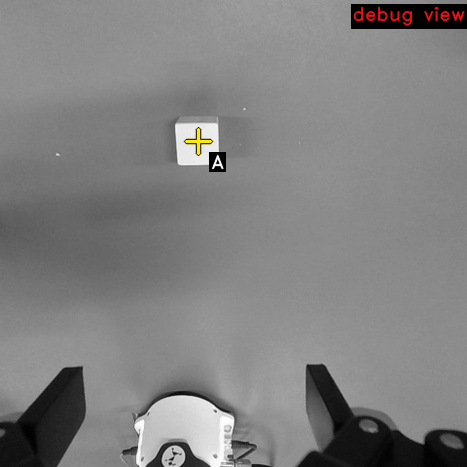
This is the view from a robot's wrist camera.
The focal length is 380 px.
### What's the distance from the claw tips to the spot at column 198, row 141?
The spot at column 198, row 141 is 32.0 centimeters away.

